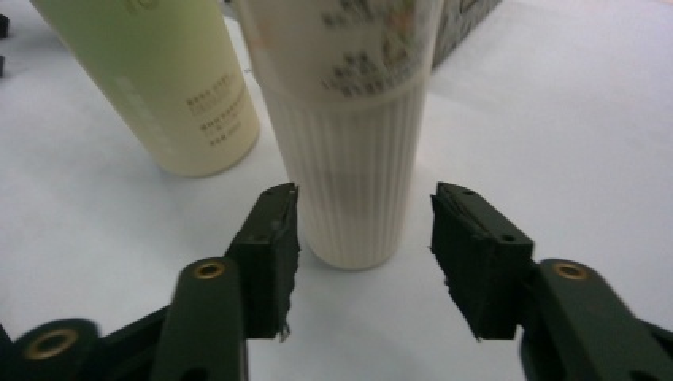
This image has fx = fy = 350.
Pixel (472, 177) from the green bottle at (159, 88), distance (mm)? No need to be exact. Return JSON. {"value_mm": 183}
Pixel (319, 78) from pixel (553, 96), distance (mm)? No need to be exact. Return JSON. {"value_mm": 228}
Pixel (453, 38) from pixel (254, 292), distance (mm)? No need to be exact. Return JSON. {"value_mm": 265}
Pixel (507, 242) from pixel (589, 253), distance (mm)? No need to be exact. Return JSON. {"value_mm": 152}
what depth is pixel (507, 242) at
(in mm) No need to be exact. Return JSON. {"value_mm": 68}
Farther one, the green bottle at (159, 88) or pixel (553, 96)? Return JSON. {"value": "pixel (553, 96)"}
